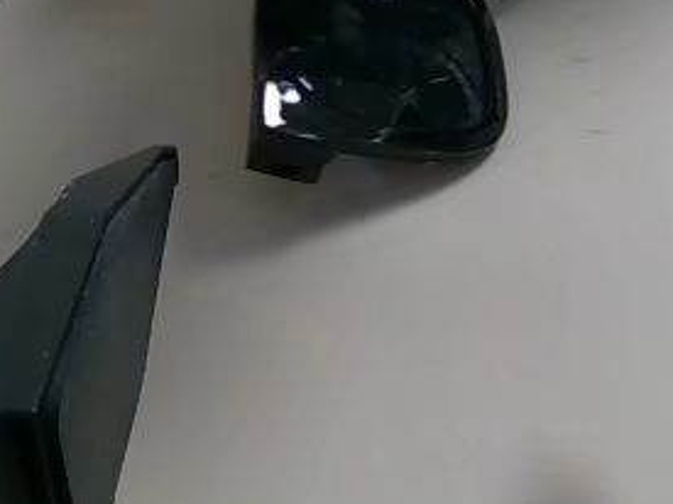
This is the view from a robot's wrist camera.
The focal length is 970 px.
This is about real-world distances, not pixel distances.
Prompt: Calculate the distance from the point at (512, 448) to the point at (654, 258). Roughly is fine.
Response: 5 centimetres

Prompt: From the camera's point of view, is the sunglasses at (378, 45) or the point at (512, 448) farther away?
Response: the sunglasses at (378, 45)

Prompt: How far off is the sunglasses at (378, 45) from the point at (515, 81)? Roughly is fine.
Response: 3 centimetres

Prompt: What's the distance to the point at (654, 258) from the camera position? Roughly is fine.
Response: 17 centimetres

